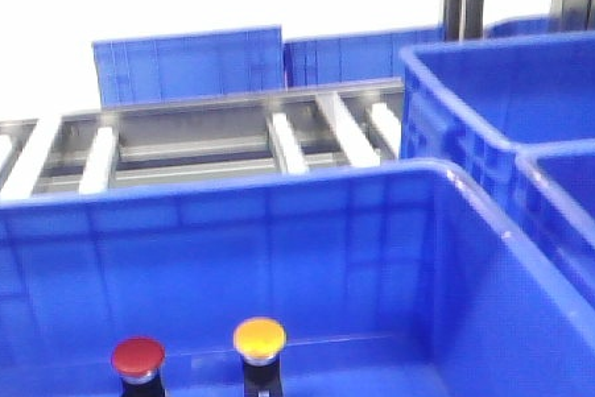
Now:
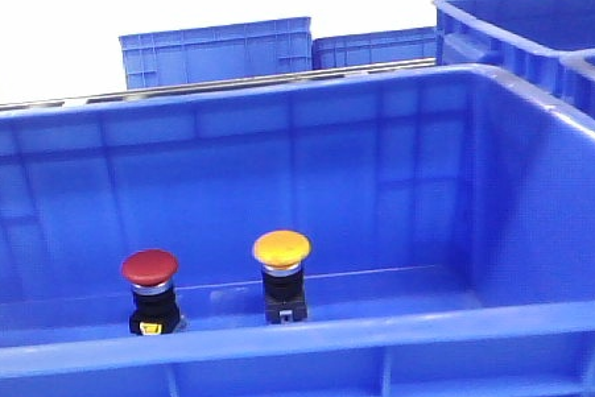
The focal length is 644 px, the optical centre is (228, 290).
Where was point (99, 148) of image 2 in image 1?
[87, 233]
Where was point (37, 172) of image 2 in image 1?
[27, 254]
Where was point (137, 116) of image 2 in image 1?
[124, 206]
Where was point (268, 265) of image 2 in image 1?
[247, 355]
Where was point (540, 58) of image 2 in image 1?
[497, 151]
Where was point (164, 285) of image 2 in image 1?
[151, 374]
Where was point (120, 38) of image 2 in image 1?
[92, 44]
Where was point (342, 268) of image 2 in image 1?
[314, 335]
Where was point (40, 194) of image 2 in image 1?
[30, 274]
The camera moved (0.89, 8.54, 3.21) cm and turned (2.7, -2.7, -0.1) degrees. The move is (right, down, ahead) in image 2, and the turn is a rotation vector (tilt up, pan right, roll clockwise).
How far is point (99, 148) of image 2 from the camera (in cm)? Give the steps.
In image 1: (87, 233)
Lens distortion: small
Corrected for the turn = (87, 233) rotated by (-2.7, 2.7, 0.1) degrees = (119, 264)
Disparity in y = 264 - 148 = 116 px
Pixels from centre = 264 - 290 = -26 px
Depth = (focal length * move down - pixels from centre * move ahead) / disparity = (644 * 8.54 - (-26) * 3.21) / 116 = (5499.76 - (-83.46)) / 116 = 5583.22 / 116 = 48.1 cm
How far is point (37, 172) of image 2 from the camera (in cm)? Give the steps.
In image 1: (27, 254)
Lens distortion: small
Corrected for the turn = (27, 254) rotated by (-2.7, 2.7, 0.1) degrees = (60, 284)
Disparity in y = 284 - 172 = 112 px
Pixels from centre = 284 - 290 = -6 px
Depth = (focal length * move down - pixels from centre * move ahead) / disparity = (644 * 8.54 - (-6) * 3.21) / 112 = (5499.76 - (-19.26)) / 112 = 5519.02 / 112 = 49.3 cm
